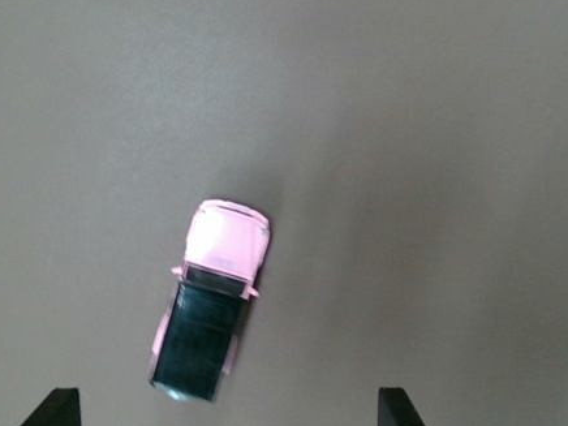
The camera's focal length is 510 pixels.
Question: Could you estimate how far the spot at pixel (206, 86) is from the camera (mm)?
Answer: 341

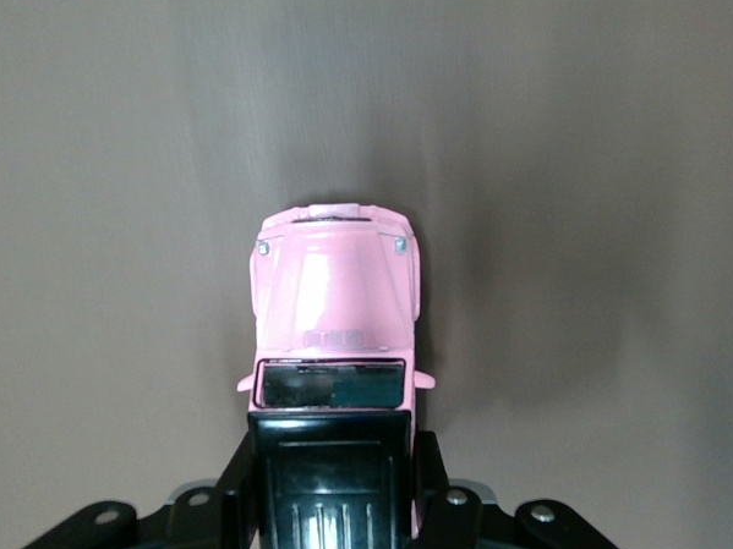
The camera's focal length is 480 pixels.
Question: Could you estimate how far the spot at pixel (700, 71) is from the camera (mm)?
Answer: 140

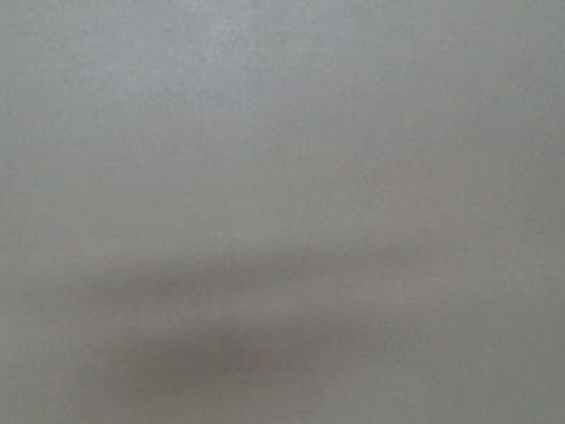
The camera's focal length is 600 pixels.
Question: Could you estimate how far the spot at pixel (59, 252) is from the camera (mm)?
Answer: 580

